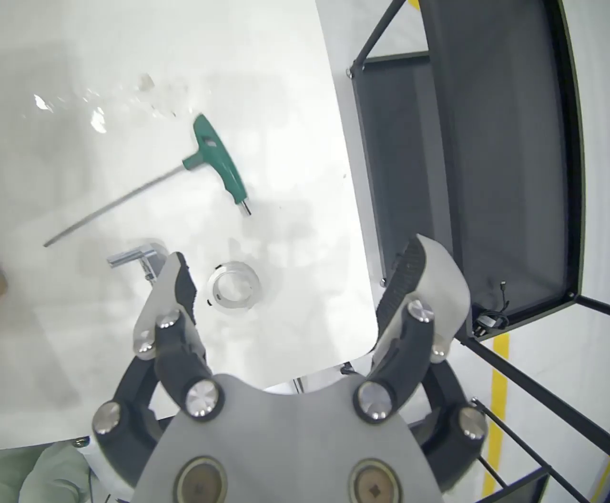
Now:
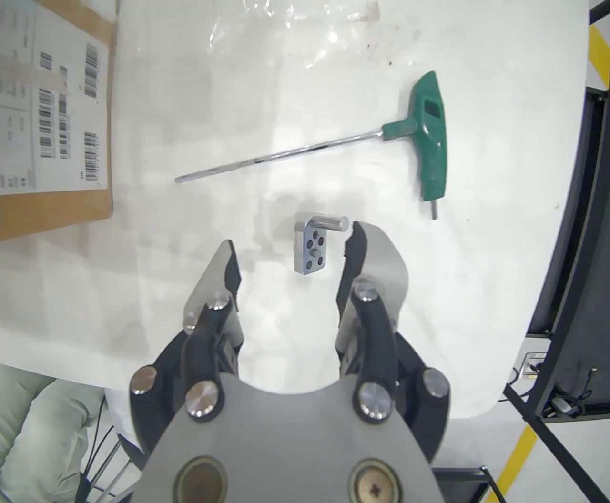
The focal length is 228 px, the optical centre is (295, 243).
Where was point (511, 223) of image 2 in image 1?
[313, 198]
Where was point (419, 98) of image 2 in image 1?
[198, 136]
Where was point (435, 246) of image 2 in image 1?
[265, 233]
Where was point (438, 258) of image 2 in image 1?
[271, 241]
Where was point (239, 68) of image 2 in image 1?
[64, 149]
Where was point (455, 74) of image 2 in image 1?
[225, 108]
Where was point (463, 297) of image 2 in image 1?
[305, 263]
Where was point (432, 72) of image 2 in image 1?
[201, 114]
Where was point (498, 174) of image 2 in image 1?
[287, 167]
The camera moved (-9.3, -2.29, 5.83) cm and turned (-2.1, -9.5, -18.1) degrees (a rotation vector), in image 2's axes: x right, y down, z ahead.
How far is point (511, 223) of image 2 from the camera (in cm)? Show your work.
Match in image 1: (313, 198)
Lens distortion: too large to triangulate
Depth by eye: about 15.5 cm
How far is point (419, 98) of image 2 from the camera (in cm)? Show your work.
Match in image 1: (198, 136)
Lens distortion: too large to triangulate
Depth by eye: about 13.1 cm
